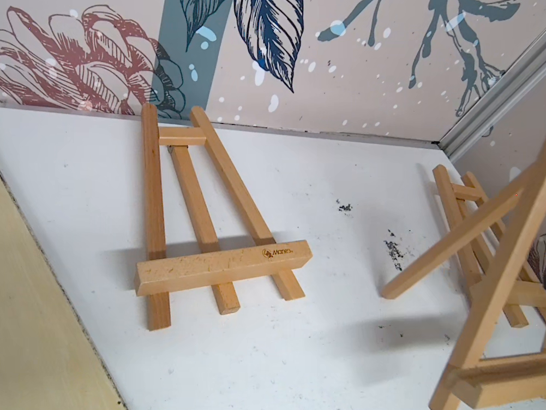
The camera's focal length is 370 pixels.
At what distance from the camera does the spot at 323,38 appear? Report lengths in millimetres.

573 mm

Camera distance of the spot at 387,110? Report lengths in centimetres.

73.6 cm

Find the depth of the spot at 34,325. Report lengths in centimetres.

26.8 cm

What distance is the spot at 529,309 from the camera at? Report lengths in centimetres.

61.3 cm

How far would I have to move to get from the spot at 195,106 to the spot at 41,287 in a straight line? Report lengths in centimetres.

34.7 cm

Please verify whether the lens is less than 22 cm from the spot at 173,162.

no

